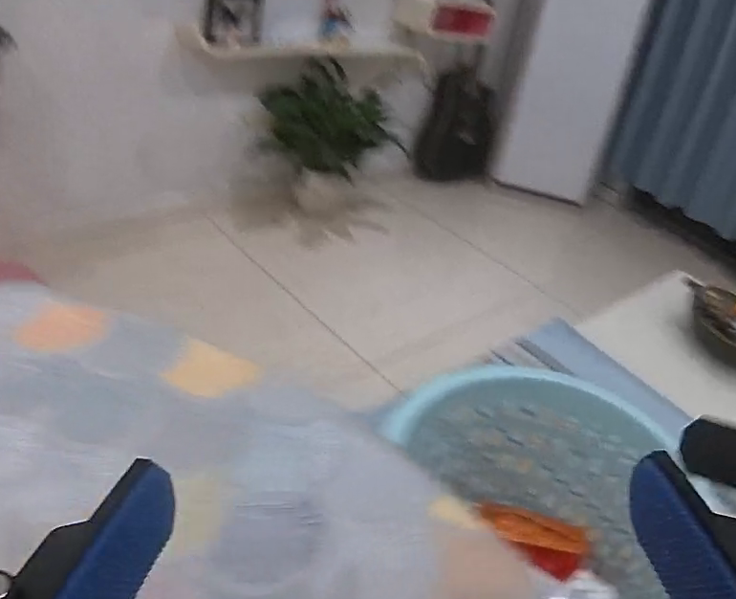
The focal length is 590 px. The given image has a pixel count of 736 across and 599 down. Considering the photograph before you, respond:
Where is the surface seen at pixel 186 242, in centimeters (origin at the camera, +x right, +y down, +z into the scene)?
(-57.5, -18.0, 180.4)

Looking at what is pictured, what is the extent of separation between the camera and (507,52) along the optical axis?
2.56 meters

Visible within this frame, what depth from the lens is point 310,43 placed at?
1828 millimetres

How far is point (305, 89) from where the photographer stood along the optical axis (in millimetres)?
1932

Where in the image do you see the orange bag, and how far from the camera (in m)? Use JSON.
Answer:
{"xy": [533, 525], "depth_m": 0.468}

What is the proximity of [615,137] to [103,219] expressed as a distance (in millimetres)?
2321

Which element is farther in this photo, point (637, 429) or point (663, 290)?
point (663, 290)

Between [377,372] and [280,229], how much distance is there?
0.72 meters

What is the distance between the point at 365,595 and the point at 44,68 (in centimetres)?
164.3

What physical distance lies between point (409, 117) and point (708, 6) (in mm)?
1517

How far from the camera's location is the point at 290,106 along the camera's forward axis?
1.86 meters

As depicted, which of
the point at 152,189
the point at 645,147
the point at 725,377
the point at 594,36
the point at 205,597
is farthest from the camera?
the point at 645,147

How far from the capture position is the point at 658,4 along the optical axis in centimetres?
228.3

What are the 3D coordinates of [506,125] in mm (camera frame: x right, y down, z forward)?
(617, -786, 2531)

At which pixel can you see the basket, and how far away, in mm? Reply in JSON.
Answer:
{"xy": [529, 406], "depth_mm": 488}

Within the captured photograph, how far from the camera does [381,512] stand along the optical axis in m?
0.24

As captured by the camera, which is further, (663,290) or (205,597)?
(663,290)

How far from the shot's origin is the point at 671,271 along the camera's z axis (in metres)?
2.33

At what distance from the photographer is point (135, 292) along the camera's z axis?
60.84 inches
